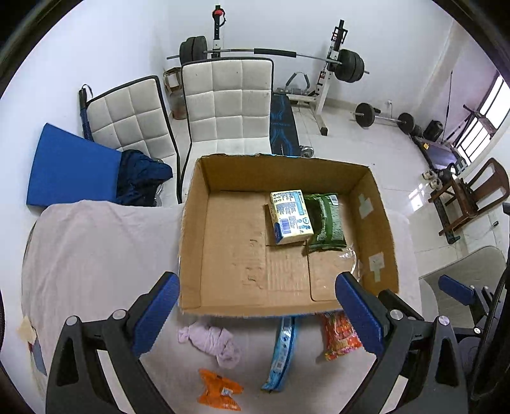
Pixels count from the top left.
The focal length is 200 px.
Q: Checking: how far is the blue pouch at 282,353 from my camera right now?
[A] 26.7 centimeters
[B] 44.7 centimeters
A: A
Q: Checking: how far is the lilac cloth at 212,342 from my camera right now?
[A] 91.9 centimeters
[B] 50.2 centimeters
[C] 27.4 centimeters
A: C
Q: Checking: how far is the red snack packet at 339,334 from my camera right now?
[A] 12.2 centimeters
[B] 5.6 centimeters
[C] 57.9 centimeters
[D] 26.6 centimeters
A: D
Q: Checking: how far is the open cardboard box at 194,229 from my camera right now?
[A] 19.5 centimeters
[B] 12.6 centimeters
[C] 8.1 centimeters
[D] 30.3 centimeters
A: D
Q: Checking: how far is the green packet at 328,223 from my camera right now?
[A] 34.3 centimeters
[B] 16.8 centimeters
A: A
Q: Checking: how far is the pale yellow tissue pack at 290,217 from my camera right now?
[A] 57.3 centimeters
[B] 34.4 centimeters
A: B
